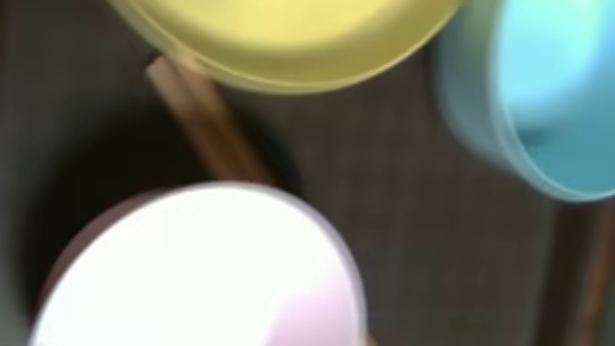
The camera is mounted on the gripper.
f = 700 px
The distance from the camera to the spot at pixel 211,213 is 254 mm.
The spot at pixel 102,65 appears at a camera distance of 238 mm.
distance from the spot at pixel 211,213 to the spot at pixel 102,65 is roughly 67 mm
The distance from the camera to the spot at pixel 398,59 is 279 mm.
The distance between the lens and the spot at pixel 84,7 is 231 mm.
